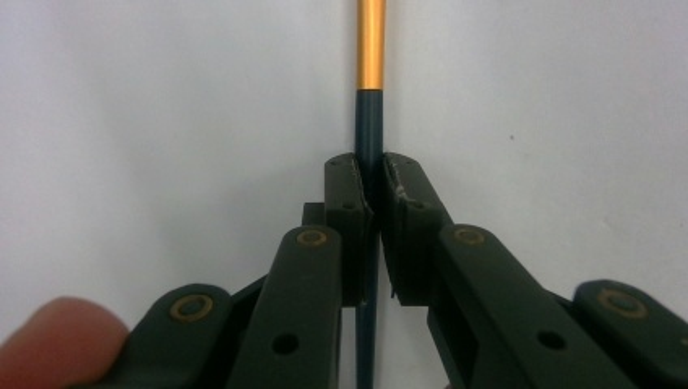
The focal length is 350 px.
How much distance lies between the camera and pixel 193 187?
4.32 inches

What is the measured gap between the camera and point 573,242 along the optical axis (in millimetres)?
112

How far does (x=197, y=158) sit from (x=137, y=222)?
0.096 ft

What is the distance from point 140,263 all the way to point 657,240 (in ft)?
0.546

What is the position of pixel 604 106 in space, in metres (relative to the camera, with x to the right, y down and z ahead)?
(0.079, -0.027, 0.105)

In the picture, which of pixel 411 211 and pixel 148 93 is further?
pixel 148 93

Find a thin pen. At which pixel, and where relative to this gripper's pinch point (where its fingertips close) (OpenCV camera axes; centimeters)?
(372, 49), offset (-0.1, -4.7, -1.4)

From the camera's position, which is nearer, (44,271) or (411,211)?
(411,211)

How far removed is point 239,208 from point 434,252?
6.4 cm

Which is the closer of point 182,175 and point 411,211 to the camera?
point 411,211

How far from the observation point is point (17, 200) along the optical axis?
0.111 meters

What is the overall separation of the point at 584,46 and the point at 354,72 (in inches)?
2.68

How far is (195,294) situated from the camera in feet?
0.196

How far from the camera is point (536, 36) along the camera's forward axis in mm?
102

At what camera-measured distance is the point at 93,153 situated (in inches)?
4.27

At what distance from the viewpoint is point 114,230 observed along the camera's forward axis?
0.369ft

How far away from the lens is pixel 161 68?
104mm

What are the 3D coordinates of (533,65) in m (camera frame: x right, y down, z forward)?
(0.056, -0.038, 0.104)
